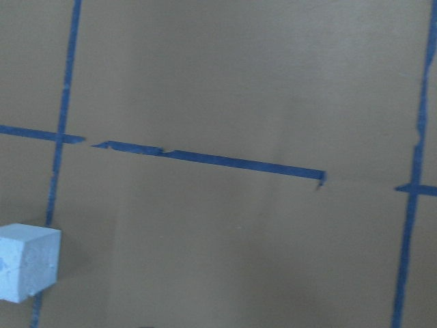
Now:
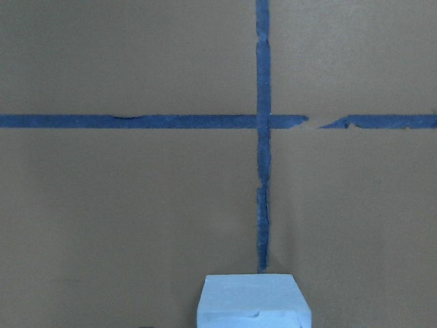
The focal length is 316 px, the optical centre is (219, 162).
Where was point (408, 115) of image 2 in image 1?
[144, 145]
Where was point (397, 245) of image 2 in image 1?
[124, 223]
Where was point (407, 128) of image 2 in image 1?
[142, 153]
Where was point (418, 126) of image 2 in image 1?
[148, 152]
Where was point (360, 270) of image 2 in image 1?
[101, 234]
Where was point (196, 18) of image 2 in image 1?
[32, 70]
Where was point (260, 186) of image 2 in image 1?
[52, 176]
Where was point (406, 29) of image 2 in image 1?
[151, 91]
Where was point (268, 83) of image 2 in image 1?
[65, 115]
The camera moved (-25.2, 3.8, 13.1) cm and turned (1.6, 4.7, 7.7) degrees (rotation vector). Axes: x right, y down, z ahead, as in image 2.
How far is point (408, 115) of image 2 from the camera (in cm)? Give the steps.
Match in image 1: (144, 145)
Lens distortion: small
Corrected for the turn = (144, 145) rotated by (-1.6, -4.7, -7.7) degrees = (115, 166)
Disparity in x = 115 - 408 = -293 px
Pixels from centre = 115 - 219 = -104 px
Depth = (focal length * move right - pixels from centre * move ahead) / disparity = (316 * (-25.2) - (-104) * 13.1) / (-293) = (-7963.2 - (-1362.4)) / (-293) = -6600.8 / (-293) = 22.5 cm
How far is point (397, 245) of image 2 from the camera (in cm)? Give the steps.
Match in image 1: (124, 223)
Lens distortion: small
Corrected for the turn = (124, 223) rotated by (-1.6, -4.7, -7.7) degrees = (104, 248)
Disparity in x = 104 - 397 = -293 px
Pixels from centre = 104 - 219 = -115 px
Depth = (focal length * move right - pixels from centre * move ahead) / disparity = (316 * (-25.2) - (-115) * 13.1) / (-293) = (-7963.2 - (-1506.5)) / (-293) = -6456.7 / (-293) = 22.0 cm
